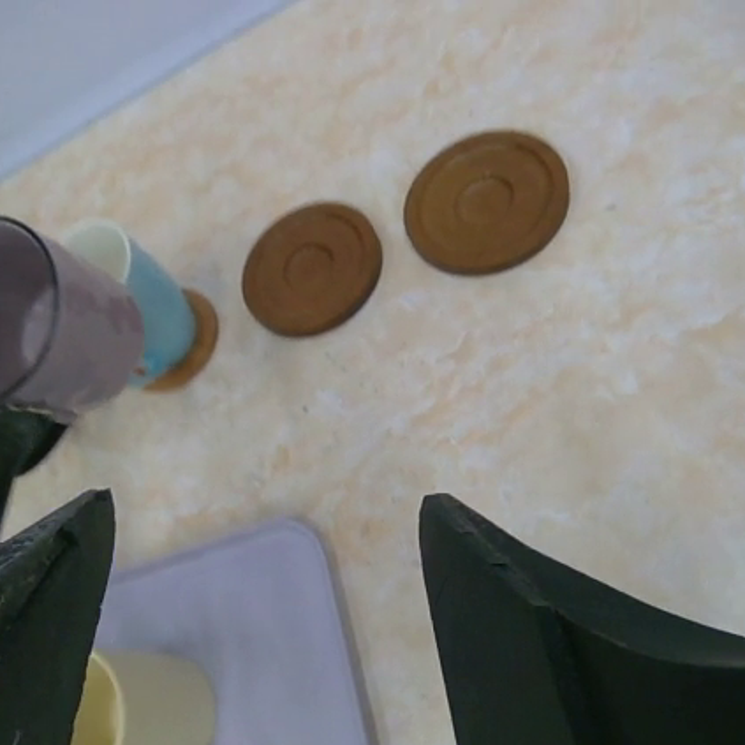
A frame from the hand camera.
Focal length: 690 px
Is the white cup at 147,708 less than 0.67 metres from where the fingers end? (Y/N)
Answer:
Y
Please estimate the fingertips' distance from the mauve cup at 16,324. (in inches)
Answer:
10.8 inches
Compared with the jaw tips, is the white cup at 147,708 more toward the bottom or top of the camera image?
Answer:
bottom
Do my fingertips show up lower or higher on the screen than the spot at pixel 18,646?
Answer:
higher
